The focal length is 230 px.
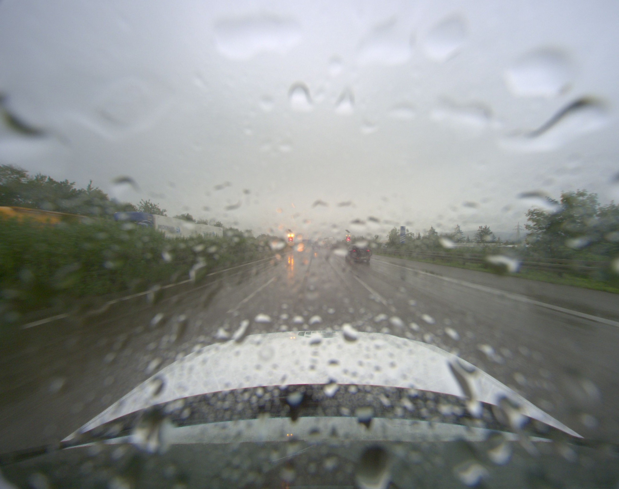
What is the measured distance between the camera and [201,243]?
520 inches

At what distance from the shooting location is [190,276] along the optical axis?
11818 millimetres

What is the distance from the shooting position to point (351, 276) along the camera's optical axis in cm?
1868

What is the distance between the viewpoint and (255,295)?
6991 millimetres

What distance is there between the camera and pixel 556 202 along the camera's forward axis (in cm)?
1611

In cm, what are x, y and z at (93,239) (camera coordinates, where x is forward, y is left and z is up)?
(721, 687, 12)

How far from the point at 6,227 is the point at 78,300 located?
7.47 ft

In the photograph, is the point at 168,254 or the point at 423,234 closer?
the point at 168,254

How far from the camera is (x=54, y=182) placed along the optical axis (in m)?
26.8

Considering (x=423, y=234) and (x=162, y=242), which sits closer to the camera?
(x=162, y=242)

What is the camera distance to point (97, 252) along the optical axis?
701 centimetres

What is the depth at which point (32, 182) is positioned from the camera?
24888 mm

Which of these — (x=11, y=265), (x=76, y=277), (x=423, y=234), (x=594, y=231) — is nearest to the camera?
(x=11, y=265)

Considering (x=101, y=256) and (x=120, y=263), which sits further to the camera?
(x=120, y=263)

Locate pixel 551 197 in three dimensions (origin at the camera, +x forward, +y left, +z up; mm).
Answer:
(17213, -17626, 3351)

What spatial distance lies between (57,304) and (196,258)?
6949 millimetres

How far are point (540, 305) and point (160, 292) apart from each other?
12414mm

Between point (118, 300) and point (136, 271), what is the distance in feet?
6.35

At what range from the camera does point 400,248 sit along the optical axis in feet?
98.0

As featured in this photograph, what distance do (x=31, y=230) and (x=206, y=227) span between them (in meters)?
28.3

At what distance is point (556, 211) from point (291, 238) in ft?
216

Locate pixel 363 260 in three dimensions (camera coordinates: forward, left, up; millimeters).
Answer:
(18763, -4036, -1394)

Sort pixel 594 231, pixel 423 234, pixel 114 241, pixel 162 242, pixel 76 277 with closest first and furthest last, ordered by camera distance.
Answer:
pixel 76 277, pixel 114 241, pixel 162 242, pixel 594 231, pixel 423 234
